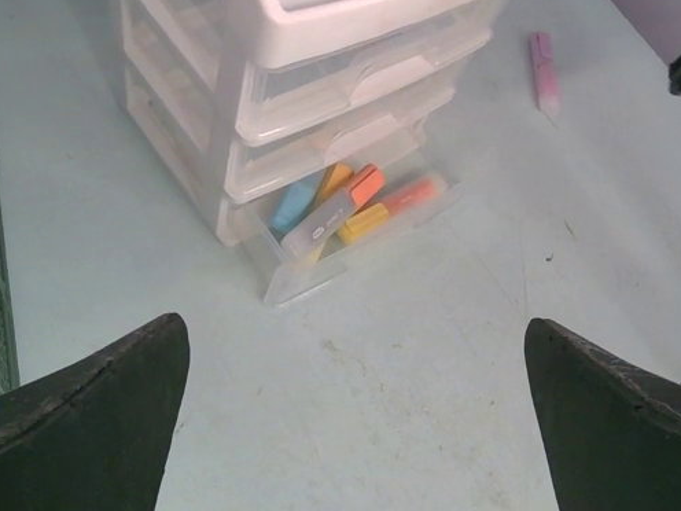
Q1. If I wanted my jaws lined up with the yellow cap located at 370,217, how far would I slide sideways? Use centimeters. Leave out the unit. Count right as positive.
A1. 1.2

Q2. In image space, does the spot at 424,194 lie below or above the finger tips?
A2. above

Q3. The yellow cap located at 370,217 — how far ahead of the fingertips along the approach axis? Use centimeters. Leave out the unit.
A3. 25.8

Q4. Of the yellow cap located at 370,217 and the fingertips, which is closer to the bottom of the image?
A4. the fingertips

